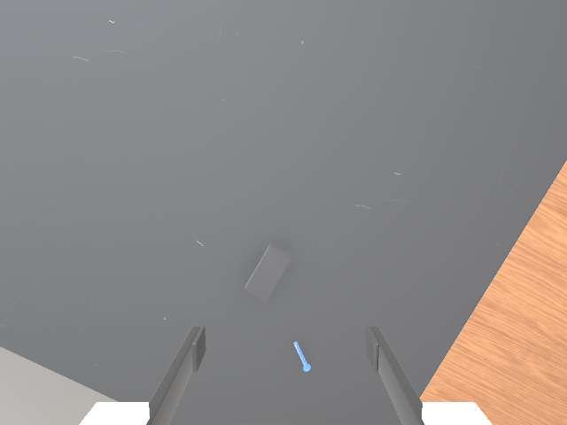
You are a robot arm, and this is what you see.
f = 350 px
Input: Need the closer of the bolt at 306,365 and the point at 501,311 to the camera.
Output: the bolt at 306,365
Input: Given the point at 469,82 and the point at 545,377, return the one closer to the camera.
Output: the point at 469,82
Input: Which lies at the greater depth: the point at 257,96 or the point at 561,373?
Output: the point at 561,373
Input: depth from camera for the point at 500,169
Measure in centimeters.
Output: 33.2 cm
